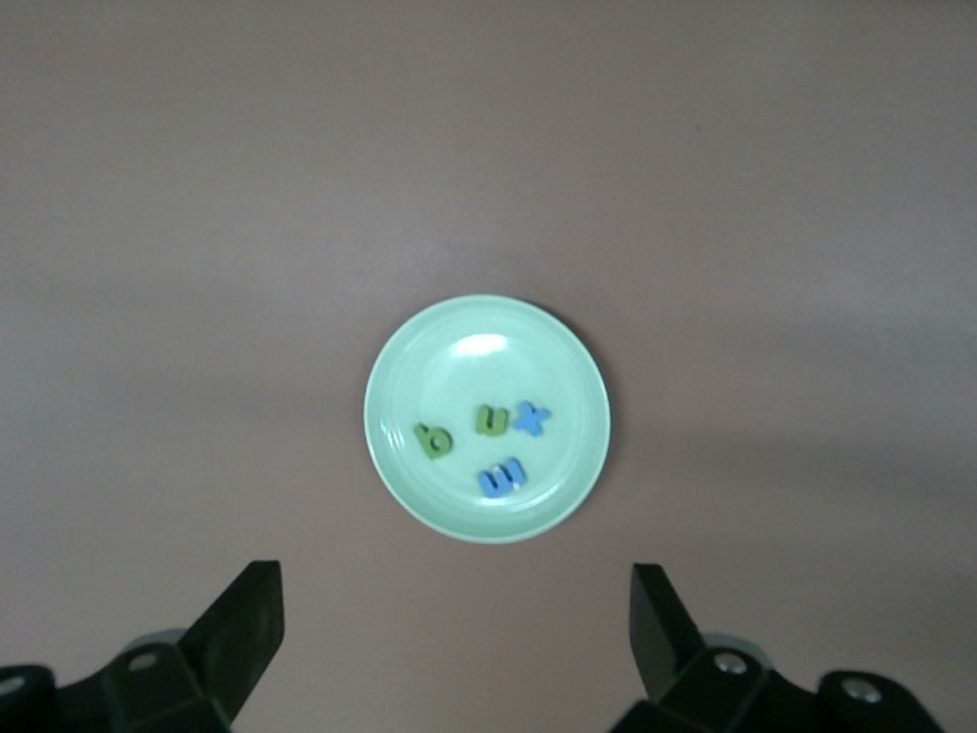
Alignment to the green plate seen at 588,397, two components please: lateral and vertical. Right 0.084 metres and up 0.016 metres.
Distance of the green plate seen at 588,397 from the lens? 0.464 metres.
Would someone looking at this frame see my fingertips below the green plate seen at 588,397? Yes.
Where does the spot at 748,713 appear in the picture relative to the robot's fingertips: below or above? Below.
